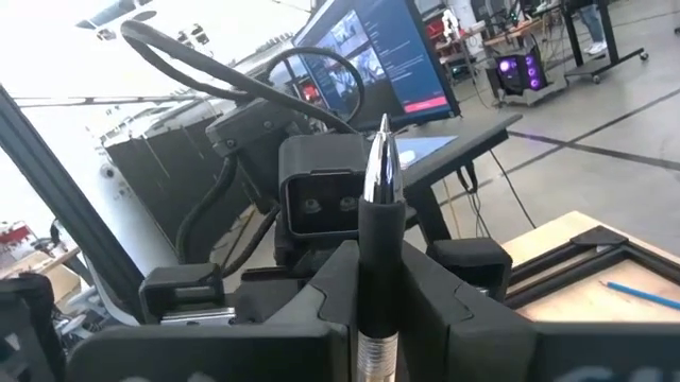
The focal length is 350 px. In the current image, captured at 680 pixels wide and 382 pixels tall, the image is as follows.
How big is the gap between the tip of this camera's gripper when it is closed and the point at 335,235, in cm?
7.0

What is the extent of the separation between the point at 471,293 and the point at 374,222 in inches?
1.08

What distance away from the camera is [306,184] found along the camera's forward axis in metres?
0.165

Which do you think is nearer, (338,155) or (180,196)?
(338,155)

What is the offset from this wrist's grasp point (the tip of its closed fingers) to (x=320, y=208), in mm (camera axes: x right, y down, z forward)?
(-21, -11, 63)

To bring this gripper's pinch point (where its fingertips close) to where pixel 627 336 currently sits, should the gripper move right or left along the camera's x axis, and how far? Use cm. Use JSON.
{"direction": "right", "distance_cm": 1.9}

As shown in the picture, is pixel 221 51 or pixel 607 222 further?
pixel 221 51

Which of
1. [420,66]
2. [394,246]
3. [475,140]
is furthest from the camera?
[475,140]

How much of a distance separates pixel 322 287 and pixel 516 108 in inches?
191.35

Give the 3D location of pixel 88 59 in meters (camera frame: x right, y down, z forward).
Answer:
(-2.587, -1.374, 3.514)

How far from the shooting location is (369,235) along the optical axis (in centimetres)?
8.7

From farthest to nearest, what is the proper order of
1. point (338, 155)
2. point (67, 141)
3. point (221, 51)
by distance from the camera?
point (221, 51) → point (67, 141) → point (338, 155)

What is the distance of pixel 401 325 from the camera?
9.2cm

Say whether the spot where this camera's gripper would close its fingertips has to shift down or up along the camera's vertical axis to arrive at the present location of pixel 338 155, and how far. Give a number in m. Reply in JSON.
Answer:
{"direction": "up", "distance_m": 0.036}

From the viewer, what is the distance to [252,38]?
13.987 ft

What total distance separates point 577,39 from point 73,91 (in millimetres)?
5710

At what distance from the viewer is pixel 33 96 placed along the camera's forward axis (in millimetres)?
3313

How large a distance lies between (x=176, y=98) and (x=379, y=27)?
12.231 ft

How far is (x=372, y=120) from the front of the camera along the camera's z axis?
1.123m

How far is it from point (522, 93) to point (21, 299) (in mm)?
4877

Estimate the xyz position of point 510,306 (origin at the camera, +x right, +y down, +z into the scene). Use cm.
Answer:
(28.4, 18.8, 57.2)

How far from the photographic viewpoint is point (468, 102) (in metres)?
5.111

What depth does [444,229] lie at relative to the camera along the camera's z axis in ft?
3.302

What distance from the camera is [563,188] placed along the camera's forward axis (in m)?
2.397

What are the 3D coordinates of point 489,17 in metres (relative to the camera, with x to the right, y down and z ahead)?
(1.976, -2.337, 4.547)

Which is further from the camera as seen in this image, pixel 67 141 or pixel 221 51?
pixel 221 51

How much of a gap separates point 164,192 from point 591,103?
4.508 m
